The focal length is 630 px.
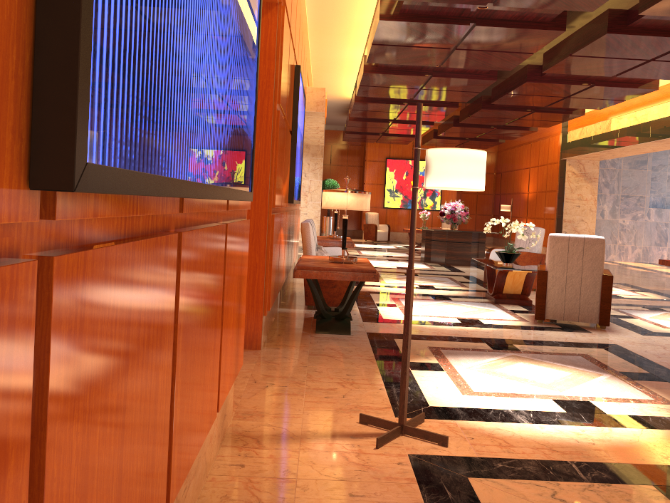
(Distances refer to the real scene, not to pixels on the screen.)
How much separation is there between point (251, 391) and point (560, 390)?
2015mm

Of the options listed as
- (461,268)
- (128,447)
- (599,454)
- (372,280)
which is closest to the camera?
(128,447)

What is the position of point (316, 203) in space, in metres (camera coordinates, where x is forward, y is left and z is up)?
(17.08, 0.50, 1.31)

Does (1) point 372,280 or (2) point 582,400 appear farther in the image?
(1) point 372,280

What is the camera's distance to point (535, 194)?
764 inches

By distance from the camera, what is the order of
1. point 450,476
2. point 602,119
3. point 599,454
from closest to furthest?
point 450,476 → point 599,454 → point 602,119

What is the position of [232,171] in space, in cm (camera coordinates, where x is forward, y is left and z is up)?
(216, 35, 28)

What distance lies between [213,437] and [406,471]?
842 millimetres

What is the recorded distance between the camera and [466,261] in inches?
525

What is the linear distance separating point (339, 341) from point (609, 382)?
6.81ft

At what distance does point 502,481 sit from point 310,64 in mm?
11087

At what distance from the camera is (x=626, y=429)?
3.48 metres

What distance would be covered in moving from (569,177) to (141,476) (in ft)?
56.9

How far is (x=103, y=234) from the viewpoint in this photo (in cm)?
113

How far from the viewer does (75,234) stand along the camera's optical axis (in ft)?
3.29

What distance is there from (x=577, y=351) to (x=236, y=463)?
3.63m

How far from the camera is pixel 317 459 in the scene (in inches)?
112

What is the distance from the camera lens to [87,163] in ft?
2.70

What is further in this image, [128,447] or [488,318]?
[488,318]

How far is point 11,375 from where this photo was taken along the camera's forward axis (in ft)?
2.55

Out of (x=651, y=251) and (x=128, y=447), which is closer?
(x=128, y=447)

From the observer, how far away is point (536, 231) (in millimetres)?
9566

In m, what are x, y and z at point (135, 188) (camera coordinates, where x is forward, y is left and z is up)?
(1.04, 0.33, 0.10)
